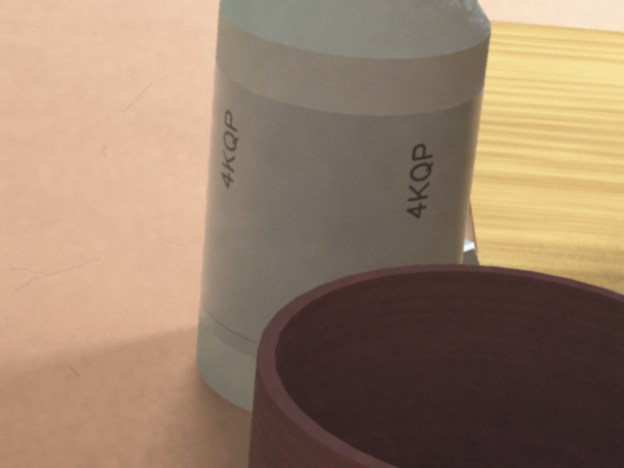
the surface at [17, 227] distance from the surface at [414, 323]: 217 millimetres.
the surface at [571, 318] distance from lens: 364 millimetres.
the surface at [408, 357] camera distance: 369 millimetres.
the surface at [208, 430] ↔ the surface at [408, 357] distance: 101 millimetres.
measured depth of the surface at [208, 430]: 457 millimetres.
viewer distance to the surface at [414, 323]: 366 millimetres.
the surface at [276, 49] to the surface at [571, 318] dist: 105 millimetres.
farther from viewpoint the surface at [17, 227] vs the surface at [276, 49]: The surface at [17, 227].
